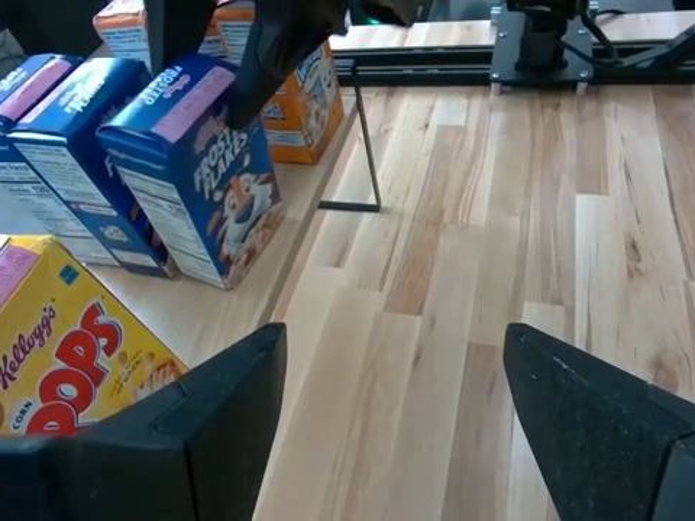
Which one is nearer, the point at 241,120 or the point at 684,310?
the point at 241,120

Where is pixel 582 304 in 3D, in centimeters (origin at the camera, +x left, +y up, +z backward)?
(-21.0, -3.9, -41.2)

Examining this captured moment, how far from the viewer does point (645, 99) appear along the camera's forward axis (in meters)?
0.565

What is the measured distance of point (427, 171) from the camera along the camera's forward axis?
558mm

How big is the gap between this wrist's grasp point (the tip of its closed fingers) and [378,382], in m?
0.306

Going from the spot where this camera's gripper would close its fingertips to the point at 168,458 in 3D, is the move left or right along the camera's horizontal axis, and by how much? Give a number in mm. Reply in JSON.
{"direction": "left", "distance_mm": 34}

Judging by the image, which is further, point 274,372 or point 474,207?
point 474,207

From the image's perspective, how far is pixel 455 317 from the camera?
1.406ft

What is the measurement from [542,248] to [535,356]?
0.400 m

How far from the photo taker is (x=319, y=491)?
1.172ft

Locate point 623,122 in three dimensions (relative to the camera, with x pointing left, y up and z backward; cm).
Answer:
(-32.8, 16.4, -54.7)

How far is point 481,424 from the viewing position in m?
0.365

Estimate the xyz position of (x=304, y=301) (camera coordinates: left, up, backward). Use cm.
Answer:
(4.3, -4.1, -47.3)

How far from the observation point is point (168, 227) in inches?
10.75

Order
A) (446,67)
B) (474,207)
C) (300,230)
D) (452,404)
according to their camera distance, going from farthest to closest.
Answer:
(446,67)
(474,207)
(452,404)
(300,230)

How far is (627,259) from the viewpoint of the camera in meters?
0.430

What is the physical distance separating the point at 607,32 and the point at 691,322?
479 mm

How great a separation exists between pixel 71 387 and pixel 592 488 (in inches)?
7.58

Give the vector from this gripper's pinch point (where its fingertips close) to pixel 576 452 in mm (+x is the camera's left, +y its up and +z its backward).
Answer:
(-25, -12, 33)

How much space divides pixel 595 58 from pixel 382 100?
282 mm

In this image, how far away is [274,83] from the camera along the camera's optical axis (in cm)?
24.1

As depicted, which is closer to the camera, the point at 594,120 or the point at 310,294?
the point at 310,294

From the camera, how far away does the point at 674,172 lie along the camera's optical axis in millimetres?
484

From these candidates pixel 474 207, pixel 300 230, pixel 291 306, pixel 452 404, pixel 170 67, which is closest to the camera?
pixel 170 67

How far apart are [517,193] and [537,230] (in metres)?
0.057

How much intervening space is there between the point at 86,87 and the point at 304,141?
146mm

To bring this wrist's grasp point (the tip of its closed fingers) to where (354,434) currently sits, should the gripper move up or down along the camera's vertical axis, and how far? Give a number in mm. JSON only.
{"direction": "down", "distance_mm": 122}
